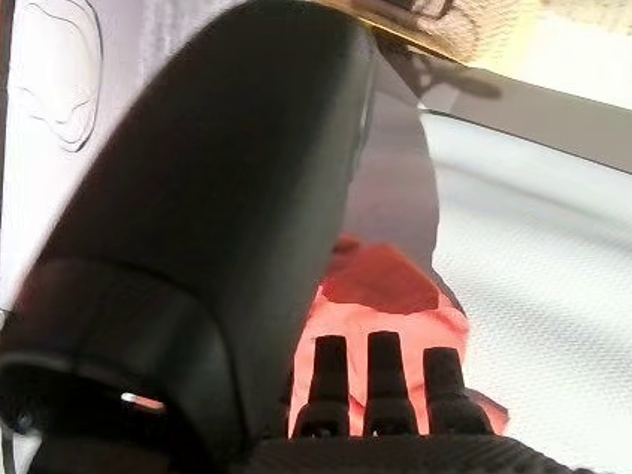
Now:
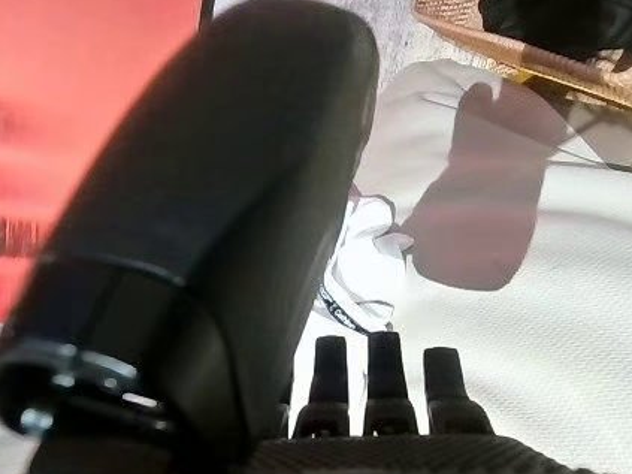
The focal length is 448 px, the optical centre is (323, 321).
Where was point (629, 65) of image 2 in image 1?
[443, 13]
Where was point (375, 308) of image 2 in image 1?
hidden
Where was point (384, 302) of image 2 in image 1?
hidden
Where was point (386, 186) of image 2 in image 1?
hidden
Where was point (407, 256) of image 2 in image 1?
hidden
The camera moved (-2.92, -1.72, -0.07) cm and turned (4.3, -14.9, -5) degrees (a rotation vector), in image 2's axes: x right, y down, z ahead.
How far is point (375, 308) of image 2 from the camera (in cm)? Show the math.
Same point in image 1: hidden, so can't triangulate
Depth by eye ≈ 40.6 cm
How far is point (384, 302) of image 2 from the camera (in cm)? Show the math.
Same point in image 1: hidden, so can't triangulate
Depth by eye ≈ 40.5 cm
